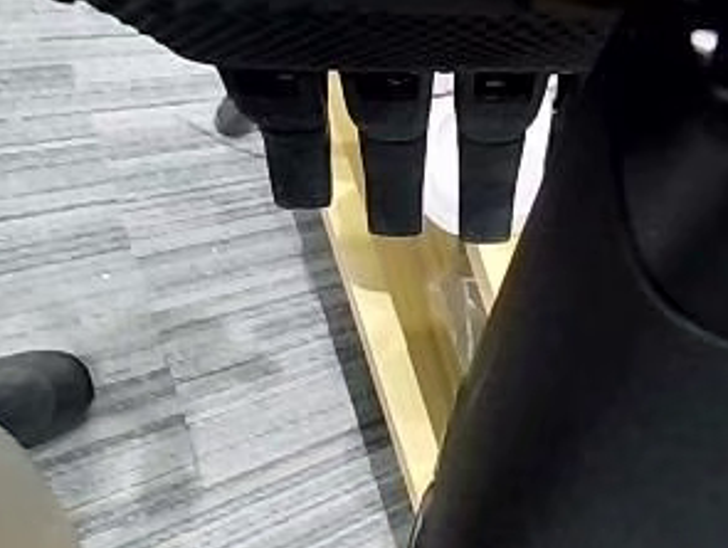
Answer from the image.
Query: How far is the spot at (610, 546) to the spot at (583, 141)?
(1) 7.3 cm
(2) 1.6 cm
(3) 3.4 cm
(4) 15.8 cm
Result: (3)
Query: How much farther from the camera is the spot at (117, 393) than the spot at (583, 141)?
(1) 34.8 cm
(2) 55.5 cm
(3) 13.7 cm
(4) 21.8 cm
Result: (2)
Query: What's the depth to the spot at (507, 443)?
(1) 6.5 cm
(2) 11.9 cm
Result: (1)
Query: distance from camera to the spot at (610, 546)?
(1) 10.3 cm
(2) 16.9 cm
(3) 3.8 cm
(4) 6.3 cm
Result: (4)
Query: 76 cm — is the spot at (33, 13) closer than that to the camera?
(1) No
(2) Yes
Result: (2)
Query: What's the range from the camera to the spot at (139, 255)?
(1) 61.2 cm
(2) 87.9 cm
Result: (1)
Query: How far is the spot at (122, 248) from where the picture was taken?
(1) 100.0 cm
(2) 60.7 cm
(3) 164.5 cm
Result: (2)
